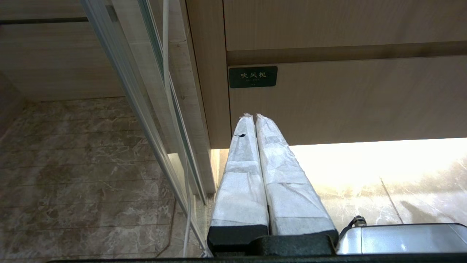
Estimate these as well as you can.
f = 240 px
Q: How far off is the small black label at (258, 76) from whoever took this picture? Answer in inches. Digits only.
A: 19.2
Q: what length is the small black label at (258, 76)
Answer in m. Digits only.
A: 0.099
